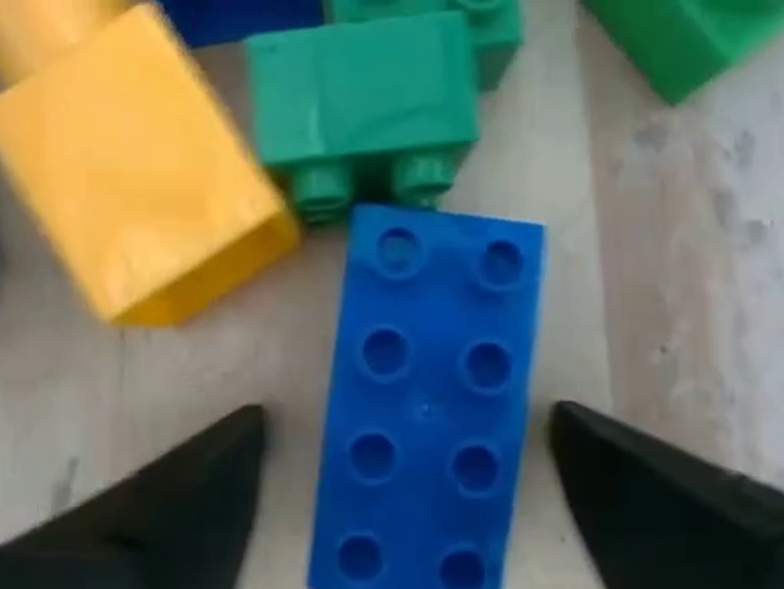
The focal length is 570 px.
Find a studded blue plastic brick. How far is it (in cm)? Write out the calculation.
Location: (442, 283)
Endpoints: (330, 396), (526, 420)
Size in the image = sqrt((526 - 330)**2 + (420 - 396)**2) = 197 px
Actual size ~ 3.0 cm
Depth = focal length * actual size / size in the image = 570 * 3.0 / 197 = 8.7 cm
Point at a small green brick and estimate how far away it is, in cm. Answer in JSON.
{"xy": [489, 34], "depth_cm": 9.1}
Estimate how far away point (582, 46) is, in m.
0.110
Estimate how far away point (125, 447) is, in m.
0.110
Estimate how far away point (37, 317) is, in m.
0.110
